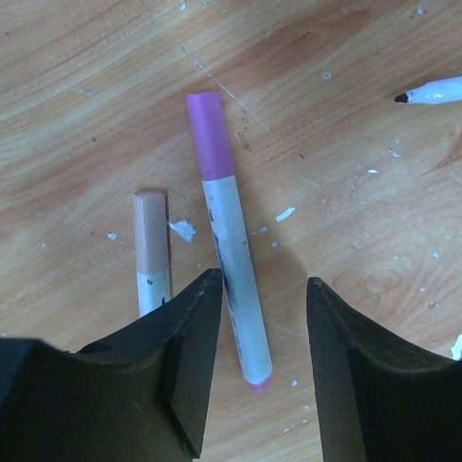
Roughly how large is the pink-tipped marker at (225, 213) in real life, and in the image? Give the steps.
Physical size: about 13.0 cm
Edges: (202, 92), (259, 393)
Size in the image = sqrt((259 - 202)^2 + (393 - 92)^2) = 306 px
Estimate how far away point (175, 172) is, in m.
0.146
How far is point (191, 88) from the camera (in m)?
0.138
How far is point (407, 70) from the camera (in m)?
0.139
